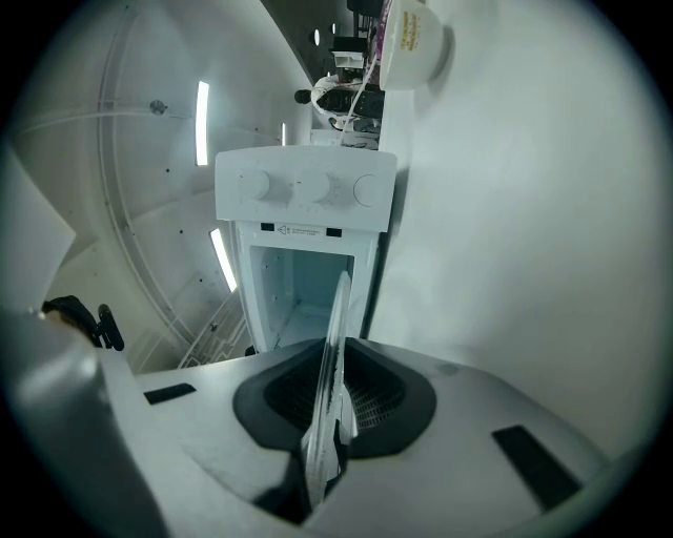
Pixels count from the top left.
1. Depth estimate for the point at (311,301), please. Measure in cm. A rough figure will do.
That's 57 cm.
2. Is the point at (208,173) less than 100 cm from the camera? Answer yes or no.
no
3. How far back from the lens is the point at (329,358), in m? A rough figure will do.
Around 0.10 m.
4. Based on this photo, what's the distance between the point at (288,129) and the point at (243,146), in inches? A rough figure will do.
Best guess: 70 in.
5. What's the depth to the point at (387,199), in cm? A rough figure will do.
That's 18 cm.
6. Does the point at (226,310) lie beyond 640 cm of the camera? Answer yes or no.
no
